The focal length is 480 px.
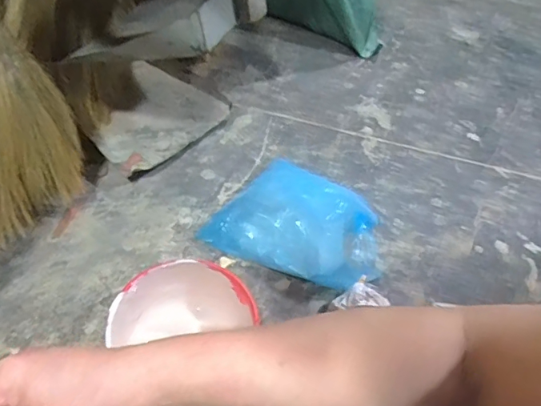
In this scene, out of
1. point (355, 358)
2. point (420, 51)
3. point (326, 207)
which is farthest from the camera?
point (420, 51)

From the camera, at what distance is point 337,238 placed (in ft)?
2.308

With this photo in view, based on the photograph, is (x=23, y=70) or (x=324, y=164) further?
(x=324, y=164)

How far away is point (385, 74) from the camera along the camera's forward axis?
45.12 inches

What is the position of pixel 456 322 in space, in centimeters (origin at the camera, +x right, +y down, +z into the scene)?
(11.3, 7.3, 29.4)

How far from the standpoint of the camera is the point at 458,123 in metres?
1.061

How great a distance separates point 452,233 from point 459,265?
68 mm

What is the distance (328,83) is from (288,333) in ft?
2.908

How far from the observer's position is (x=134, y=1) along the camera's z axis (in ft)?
2.792

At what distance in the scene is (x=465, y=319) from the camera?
0.960 feet

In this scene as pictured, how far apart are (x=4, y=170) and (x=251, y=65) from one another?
2.090ft

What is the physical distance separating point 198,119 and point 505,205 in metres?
0.612

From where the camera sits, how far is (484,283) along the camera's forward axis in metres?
0.797

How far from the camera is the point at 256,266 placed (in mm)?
779

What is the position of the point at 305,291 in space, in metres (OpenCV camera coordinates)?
(0.055, 0.139, 0.763)

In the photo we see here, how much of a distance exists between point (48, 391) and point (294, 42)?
41.16 inches

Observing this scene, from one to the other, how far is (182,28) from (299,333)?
40.7 centimetres

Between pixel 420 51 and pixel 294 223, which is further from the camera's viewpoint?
pixel 420 51

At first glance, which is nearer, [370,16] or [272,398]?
[272,398]

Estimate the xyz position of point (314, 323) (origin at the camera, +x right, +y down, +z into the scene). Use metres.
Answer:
(0.029, 0.079, 0.316)

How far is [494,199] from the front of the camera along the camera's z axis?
3.030ft

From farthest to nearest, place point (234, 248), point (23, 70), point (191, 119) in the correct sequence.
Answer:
1. point (191, 119)
2. point (234, 248)
3. point (23, 70)

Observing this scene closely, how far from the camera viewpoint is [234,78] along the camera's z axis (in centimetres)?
107.7
